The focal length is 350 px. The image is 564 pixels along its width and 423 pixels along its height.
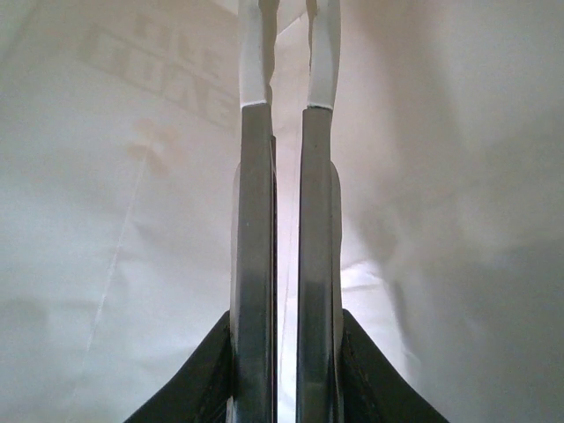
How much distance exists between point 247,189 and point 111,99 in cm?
29.8

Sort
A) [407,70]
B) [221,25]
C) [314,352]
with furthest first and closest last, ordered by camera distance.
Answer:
[221,25] → [407,70] → [314,352]

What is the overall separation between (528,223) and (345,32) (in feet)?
0.50

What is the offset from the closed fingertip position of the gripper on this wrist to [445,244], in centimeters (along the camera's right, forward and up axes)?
(8.9, 9.4, 1.3)

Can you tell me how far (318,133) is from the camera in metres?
0.09

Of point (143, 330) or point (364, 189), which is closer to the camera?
point (364, 189)

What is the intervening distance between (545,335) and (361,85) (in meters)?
0.17

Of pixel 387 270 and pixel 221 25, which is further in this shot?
pixel 221 25

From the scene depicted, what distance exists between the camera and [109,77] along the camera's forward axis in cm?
32.0

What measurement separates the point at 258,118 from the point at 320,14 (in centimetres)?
3.4

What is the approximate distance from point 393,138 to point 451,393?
0.15 meters

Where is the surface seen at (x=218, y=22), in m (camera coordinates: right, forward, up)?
(-0.048, 0.263, 0.143)

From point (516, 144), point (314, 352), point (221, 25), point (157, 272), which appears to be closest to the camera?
point (314, 352)

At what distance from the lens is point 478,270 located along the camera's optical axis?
0.597ft

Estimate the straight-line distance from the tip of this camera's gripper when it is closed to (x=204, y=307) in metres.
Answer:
0.19

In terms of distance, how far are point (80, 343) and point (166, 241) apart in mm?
154

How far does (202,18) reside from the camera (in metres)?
0.27

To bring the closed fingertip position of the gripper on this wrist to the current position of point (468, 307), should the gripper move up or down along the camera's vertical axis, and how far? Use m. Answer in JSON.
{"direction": "down", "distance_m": 0.020}

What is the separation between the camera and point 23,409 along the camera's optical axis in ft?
1.10

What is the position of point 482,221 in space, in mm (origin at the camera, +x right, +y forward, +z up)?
(106, 181, -6)

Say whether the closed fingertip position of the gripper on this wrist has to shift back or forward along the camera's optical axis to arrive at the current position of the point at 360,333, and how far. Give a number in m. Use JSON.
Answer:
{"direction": "back", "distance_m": 0.018}

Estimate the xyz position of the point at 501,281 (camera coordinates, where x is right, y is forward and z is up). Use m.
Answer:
(0.114, 0.177, -0.037)

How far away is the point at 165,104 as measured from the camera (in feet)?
0.95

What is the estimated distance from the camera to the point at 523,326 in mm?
173

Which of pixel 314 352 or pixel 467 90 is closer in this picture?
pixel 314 352

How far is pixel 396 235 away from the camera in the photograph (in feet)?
0.66

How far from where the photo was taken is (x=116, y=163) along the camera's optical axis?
0.32 meters
